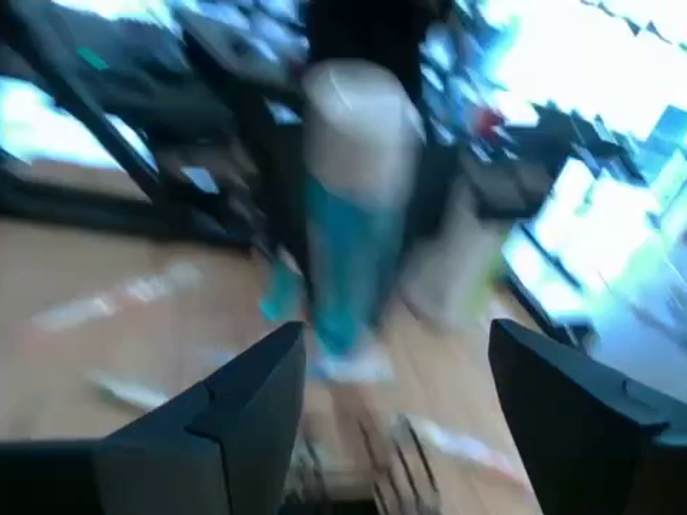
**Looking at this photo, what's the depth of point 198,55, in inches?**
38.2

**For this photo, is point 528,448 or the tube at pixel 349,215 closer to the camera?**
point 528,448

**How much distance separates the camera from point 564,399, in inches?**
2.9

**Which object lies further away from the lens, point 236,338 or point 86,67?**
point 86,67

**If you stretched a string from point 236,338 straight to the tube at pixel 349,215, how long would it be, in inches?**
15.1

